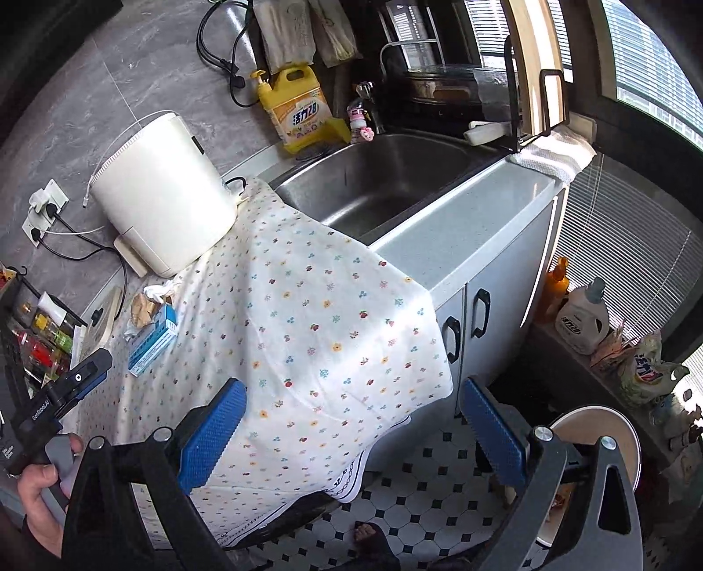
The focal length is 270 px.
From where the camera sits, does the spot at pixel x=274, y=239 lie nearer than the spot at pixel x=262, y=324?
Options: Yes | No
No
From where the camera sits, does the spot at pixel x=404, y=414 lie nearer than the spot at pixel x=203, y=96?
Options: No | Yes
Yes
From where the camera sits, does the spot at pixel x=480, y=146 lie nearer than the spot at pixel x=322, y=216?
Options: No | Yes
Yes
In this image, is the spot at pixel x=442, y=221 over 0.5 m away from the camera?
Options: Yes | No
No
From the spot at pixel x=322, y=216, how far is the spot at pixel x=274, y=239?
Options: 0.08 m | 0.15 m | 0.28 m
0.28 m
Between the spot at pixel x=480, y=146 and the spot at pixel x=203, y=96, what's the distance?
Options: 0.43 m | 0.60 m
0.60 m
